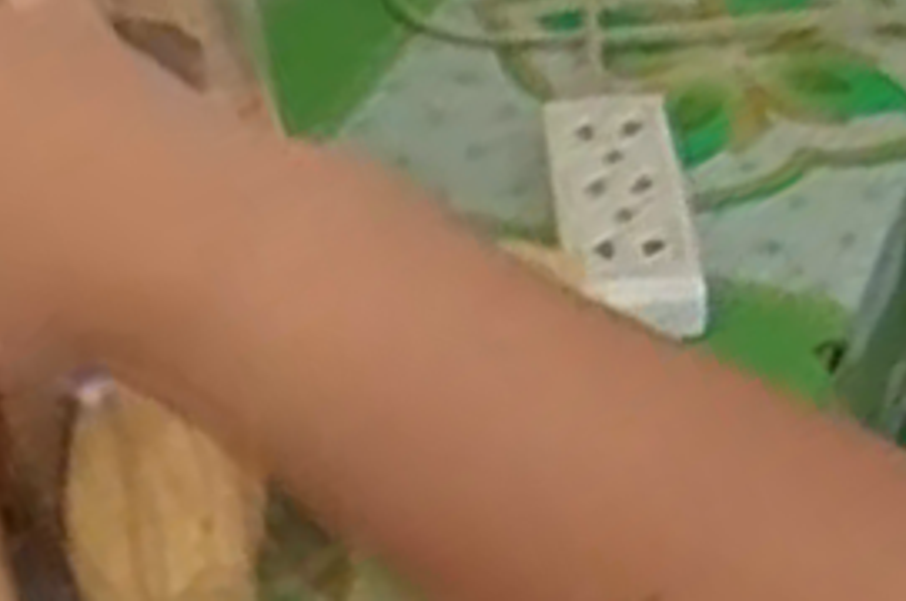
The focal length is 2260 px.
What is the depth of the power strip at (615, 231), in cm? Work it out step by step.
Opposite edges: (625, 92), (672, 338)
Physical span ≈ 8.1 cm
Span in pixels = √((672 − 625)² + (338 − 92)²) = 250 px
Distance from the camera = focal length × physical span / span in pixels = 2260 × 8.1 / 250 = 73.2 cm
